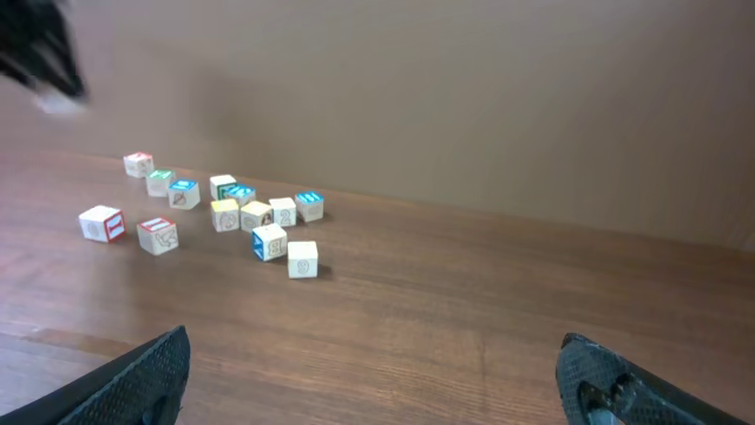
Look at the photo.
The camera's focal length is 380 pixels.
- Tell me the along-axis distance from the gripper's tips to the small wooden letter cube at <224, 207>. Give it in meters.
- Close to 0.370 m.
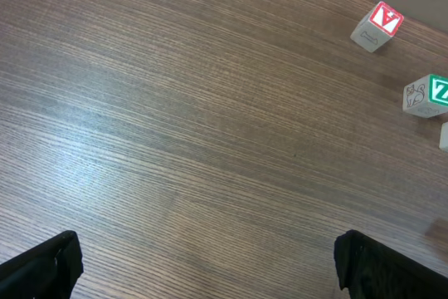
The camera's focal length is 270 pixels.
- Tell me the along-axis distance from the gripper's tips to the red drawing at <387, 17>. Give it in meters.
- Close to 0.226 m.
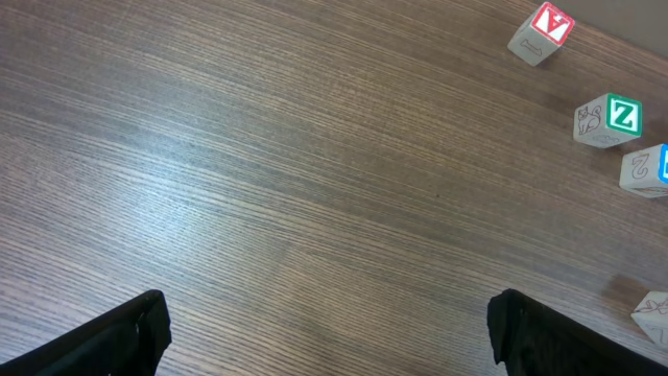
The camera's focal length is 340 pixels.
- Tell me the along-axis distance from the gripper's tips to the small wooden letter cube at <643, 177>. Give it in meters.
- Close to 0.169 m.
